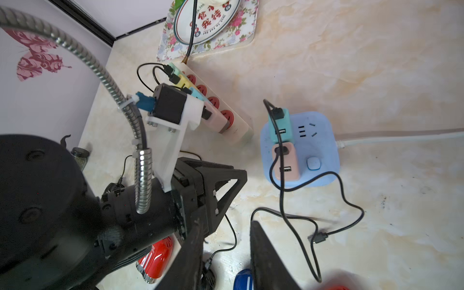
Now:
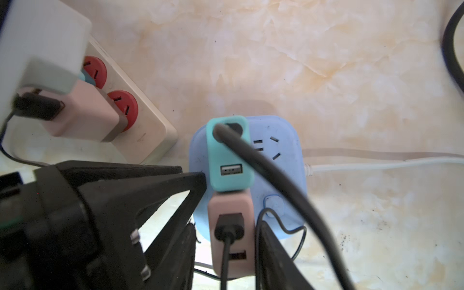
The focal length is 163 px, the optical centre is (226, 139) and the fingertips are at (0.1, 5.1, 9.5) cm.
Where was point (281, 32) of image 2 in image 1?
[318, 62]
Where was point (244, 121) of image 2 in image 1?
[286, 109]
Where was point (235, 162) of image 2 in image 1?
[282, 128]
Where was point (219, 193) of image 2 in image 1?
[276, 143]
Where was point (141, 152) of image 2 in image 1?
[236, 138]
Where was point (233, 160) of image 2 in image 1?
[281, 128]
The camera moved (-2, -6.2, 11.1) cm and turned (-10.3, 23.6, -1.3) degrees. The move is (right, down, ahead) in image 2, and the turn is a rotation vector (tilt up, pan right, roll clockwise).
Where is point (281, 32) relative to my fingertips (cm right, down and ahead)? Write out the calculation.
Match in image 1: (318, 62)
Lens distortion: small
With the camera's turn undone = (318, 62) rotated by (10.3, -23.6, 1.3) degrees = (249, 38)
Shift in x = 249 − 281 = -32 px
Pixels from centre = 249 − 226 = 23 px
Depth = (focal length × move right − pixels from centre × move ahead) / shift = (163 × (-2) − 23 × 11.1) / (-32) = (-326 − 255.3) / (-32) = -581.3 / (-32) = 18.2 cm
Right of the camera ≈ 6.2 cm
Down from the camera ≈ -11.2 cm
From the fingertips = (right, down, depth) − fingertips = (6.2, -11.2, 18.2) − (0.1, 5.1, 9.5) = (6.1, -16.3, 8.7) cm
Would closing now pinch that exact spot? no
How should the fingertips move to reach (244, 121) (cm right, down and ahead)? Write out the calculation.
Match in image 1: (286, 109)
Lens distortion: small
With the camera's turn undone = (286, 109) rotated by (10.3, -23.6, 1.3) degrees = (218, 81)
Shift in y = 81 − 121 = -40 px
Pixels from centre = 81 − 139 = -58 px
Depth = (focal length × move down − pixels from centre × move ahead) / shift = (163 × (-6.2) − (-58) × 11.1) / (-40) = (-1010.6 − (-643.8)) / (-40) = -366.8 / (-40) = 9.2 cm
Right of the camera = (x − centre x) × depth / focal length = (244 − 226) × 9.2 / 163 = 1.0 cm
Down from the camera = (y − centre y) × depth / focal length = (121 − 139) × 9.2 / 163 = -1.0 cm
From the fingertips = (right, down, depth) − fingertips = (1.0, -1.0, 9.2) − (0.1, 5.1, 9.5) = (0.9, -6.1, -0.3) cm
Would closing now pinch that exact spot? no
